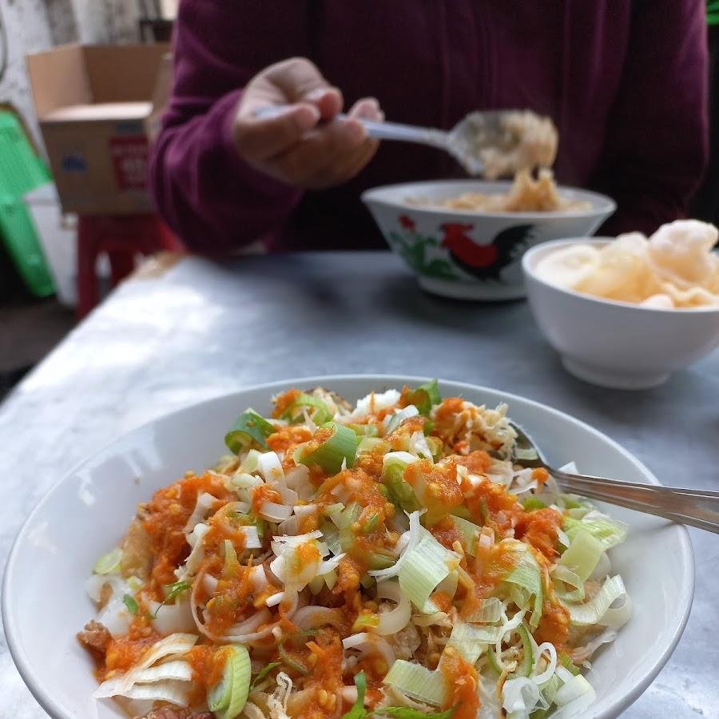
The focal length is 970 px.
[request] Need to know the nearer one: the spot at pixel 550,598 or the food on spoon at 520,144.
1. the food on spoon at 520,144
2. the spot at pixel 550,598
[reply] 2. the spot at pixel 550,598
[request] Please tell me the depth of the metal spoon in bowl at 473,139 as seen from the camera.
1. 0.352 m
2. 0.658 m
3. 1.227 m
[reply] 2. 0.658 m
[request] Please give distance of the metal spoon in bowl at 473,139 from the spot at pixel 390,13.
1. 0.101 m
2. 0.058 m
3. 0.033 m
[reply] 1. 0.101 m
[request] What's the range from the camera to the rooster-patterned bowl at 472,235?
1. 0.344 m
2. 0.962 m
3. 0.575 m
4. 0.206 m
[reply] 3. 0.575 m
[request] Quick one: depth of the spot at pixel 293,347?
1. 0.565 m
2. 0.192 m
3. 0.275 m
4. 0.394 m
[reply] 1. 0.565 m
